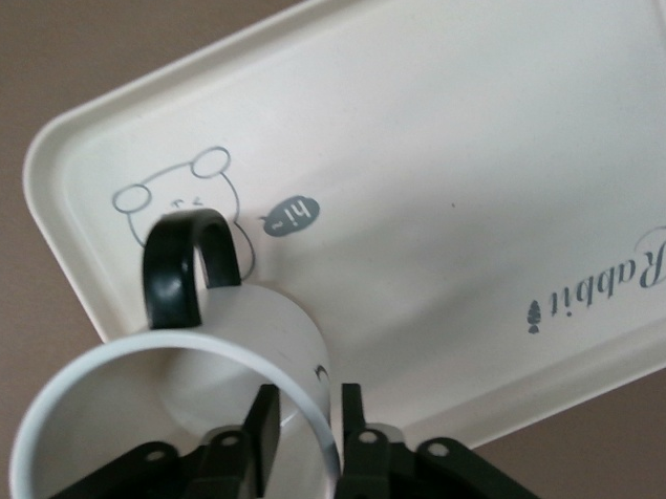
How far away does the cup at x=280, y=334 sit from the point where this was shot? 5.7 inches.
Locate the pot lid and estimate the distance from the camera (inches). Pot lid not visible.
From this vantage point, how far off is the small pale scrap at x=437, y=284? Not found.
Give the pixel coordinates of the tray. x=437, y=188
